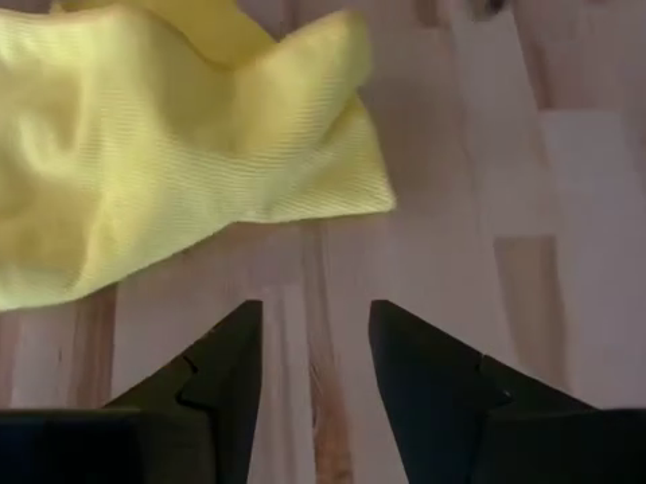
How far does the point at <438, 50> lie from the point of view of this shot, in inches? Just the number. 9.8
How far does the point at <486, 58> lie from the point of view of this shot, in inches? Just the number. 9.9
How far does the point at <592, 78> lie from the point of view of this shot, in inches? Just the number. 10.0
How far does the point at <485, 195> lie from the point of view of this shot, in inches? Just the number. 8.9
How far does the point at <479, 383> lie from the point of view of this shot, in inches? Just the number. 2.6
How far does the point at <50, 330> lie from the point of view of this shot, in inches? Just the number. 7.2
